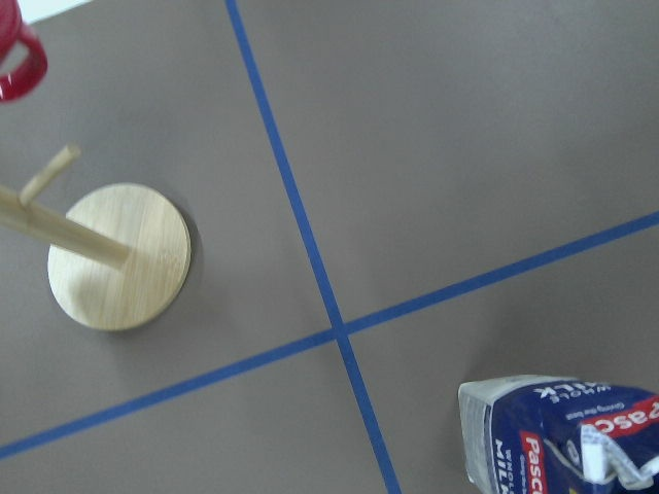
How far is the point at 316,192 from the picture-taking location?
42.6 cm

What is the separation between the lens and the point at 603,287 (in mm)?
385

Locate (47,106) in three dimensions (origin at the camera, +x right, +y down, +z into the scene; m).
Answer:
(-0.279, -0.142, 0.472)

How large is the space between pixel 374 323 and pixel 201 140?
23.2 cm

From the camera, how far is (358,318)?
15.69 inches

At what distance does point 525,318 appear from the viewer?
1.266 feet

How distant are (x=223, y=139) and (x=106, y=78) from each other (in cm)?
14.2

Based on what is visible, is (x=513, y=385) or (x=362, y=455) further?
(x=362, y=455)

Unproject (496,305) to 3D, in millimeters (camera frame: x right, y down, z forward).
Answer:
(136, 45, 390)

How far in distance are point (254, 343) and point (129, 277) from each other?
0.124 m

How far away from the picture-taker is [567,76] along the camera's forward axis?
0.428 m

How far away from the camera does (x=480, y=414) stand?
297 millimetres

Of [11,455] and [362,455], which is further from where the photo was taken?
[11,455]

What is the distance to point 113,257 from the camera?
400mm

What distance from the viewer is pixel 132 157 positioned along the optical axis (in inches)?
17.75

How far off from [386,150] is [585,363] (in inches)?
9.39

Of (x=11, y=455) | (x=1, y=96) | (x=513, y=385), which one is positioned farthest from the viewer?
(x=11, y=455)

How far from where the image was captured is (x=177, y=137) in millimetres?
451

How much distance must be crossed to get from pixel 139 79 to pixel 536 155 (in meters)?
0.379

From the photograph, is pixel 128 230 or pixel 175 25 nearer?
pixel 128 230

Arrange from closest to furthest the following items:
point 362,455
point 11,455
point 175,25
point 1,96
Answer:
1. point 1,96
2. point 362,455
3. point 11,455
4. point 175,25

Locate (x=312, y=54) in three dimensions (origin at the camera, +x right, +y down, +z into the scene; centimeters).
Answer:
(-1.7, -18.7, 45.7)

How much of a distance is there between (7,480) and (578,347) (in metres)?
0.480
